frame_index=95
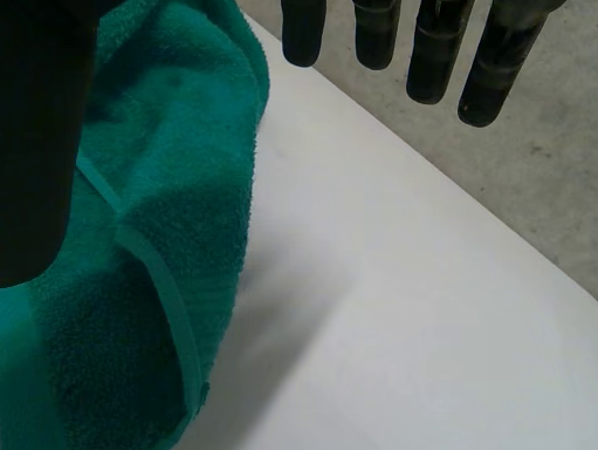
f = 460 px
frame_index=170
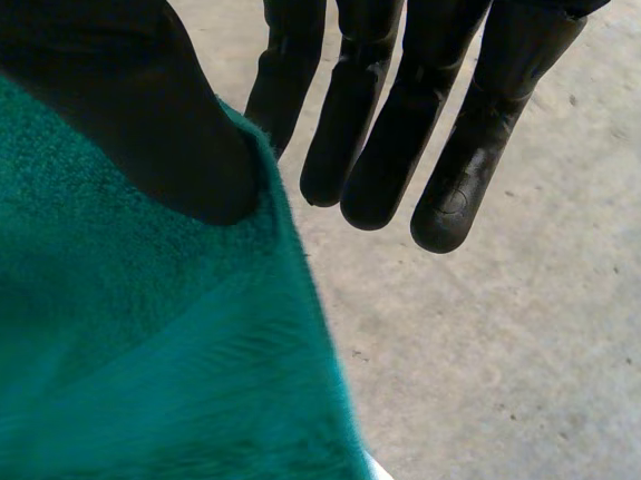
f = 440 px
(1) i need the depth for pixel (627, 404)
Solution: 25.2 inches
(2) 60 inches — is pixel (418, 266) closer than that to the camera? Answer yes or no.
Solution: yes
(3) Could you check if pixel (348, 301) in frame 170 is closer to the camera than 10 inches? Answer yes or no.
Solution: no
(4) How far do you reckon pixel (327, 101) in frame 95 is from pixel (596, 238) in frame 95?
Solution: 16.8 inches
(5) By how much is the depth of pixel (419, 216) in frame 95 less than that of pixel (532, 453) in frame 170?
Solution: 4.7 inches
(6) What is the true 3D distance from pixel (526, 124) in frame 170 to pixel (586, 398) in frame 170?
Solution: 16.1 inches
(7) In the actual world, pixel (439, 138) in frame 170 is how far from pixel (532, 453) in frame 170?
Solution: 19.6 inches
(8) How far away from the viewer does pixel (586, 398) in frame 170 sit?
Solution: 25.6 inches
